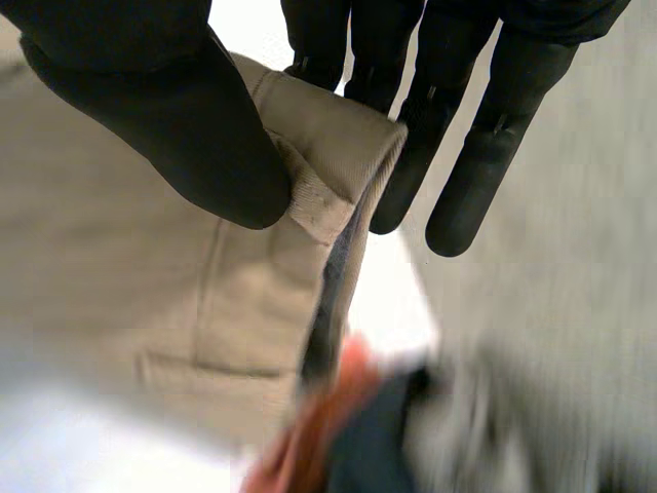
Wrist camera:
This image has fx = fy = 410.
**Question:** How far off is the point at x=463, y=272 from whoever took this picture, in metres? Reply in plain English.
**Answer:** The camera is 0.614 m from the point at x=463, y=272.

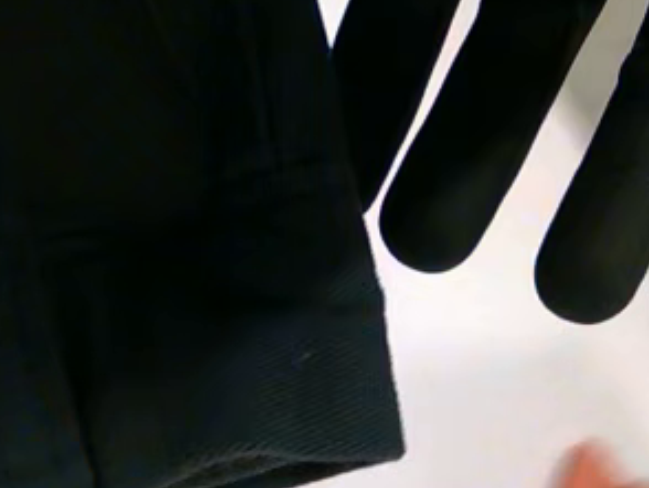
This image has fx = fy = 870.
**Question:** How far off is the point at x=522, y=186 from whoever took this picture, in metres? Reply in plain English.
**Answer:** The camera is 0.503 m from the point at x=522, y=186.

